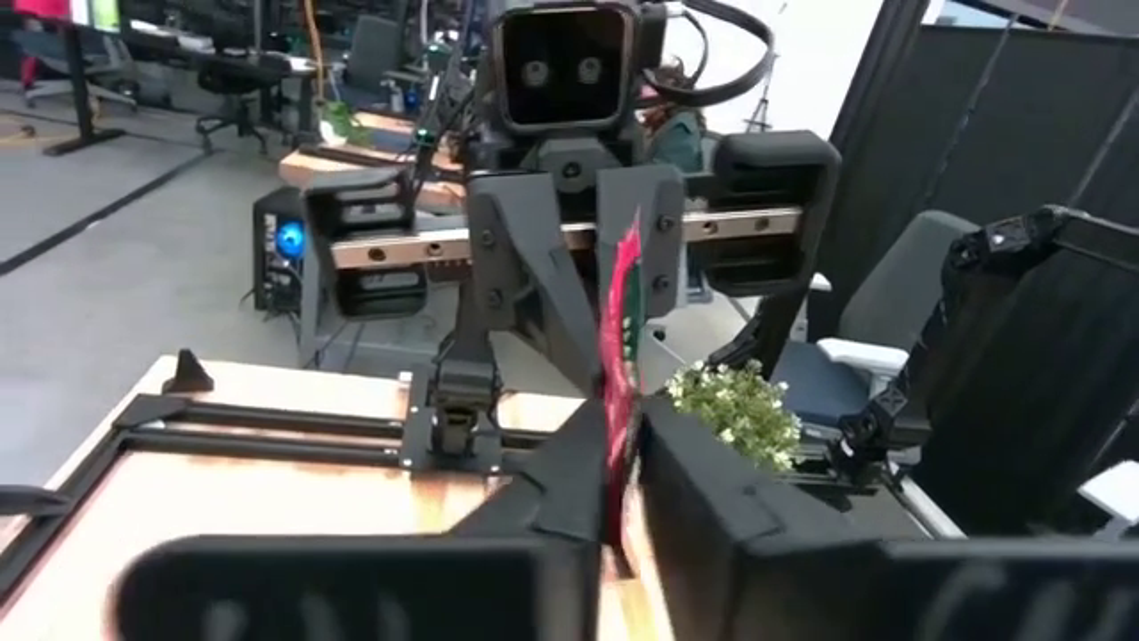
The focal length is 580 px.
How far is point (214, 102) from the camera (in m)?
4.120
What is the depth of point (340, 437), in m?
0.730
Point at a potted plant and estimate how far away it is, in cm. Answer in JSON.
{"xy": [725, 394], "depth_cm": 64.1}
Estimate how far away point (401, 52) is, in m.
3.348
